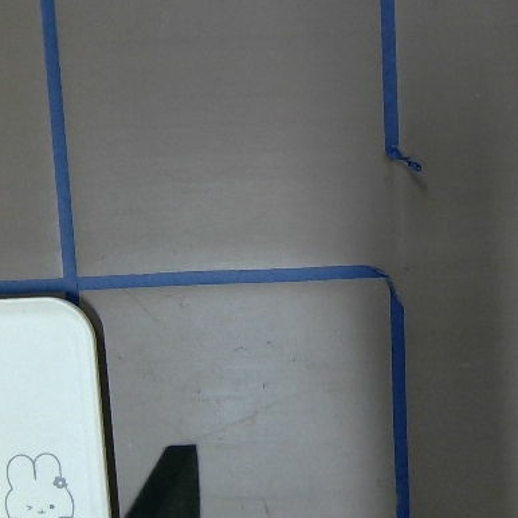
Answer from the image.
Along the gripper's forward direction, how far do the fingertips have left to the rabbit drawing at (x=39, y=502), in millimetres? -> Still 294 millimetres.
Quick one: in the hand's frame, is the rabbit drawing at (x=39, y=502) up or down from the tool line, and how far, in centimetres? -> It's 18.3 centimetres down.
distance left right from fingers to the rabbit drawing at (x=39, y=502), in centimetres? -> Something like 24.9 centimetres to the left.
